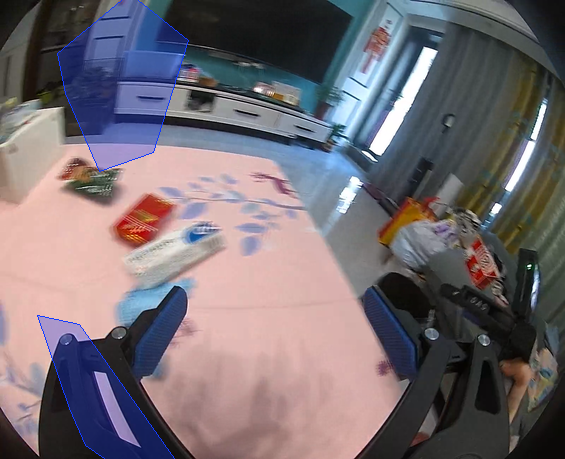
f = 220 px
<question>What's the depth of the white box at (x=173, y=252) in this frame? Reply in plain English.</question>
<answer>Depth: 0.240 meters.</answer>
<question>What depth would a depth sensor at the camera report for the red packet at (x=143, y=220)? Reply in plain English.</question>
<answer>Somewhere near 0.256 meters.</answer>
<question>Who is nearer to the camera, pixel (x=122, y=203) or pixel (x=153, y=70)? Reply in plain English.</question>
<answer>Pixel (x=122, y=203), by the look of it.</answer>
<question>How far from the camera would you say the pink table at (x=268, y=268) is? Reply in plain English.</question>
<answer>The pink table at (x=268, y=268) sits about 0.312 meters away.</answer>
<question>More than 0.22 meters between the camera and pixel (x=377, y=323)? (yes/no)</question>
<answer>No.</answer>
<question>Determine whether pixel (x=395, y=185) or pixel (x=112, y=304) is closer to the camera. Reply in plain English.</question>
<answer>That would be pixel (x=112, y=304).</answer>
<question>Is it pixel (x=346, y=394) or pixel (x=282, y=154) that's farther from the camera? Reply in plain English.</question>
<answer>Pixel (x=282, y=154), I'd say.</answer>
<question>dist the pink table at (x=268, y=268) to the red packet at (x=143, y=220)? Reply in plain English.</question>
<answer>Estimated: 0.191 meters.</answer>
